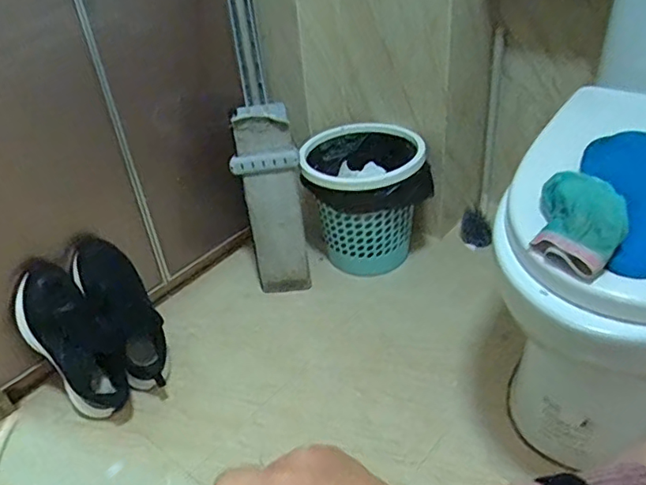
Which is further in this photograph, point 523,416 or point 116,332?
point 116,332

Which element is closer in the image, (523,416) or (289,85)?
(523,416)

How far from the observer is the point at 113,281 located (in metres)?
1.03

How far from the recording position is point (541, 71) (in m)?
1.15

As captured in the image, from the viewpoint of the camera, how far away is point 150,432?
3.201 ft

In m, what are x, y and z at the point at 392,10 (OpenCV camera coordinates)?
(0.139, -0.461, 1.101)

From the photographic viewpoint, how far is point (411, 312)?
118.6cm

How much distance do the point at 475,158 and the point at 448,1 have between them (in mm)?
365

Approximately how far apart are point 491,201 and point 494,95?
0.24 meters

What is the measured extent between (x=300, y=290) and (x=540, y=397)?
56.9cm

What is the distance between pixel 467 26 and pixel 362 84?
0.26 meters

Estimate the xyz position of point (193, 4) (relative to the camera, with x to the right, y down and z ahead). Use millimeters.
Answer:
(-247, -456, 1065)

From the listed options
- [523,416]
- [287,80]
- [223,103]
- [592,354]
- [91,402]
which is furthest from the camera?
[287,80]

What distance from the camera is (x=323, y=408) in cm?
98.7

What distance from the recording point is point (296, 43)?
112.9 centimetres

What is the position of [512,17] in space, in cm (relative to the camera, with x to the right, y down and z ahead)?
(39.1, -46.4, 114.1)

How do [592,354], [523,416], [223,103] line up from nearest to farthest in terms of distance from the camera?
[592,354] < [523,416] < [223,103]

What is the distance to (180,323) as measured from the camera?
1162 mm

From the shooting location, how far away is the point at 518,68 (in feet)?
3.91

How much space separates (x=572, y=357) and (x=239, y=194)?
738 millimetres

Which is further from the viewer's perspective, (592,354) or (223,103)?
(223,103)

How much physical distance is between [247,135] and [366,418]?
0.58 metres

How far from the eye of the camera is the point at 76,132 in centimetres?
99.9
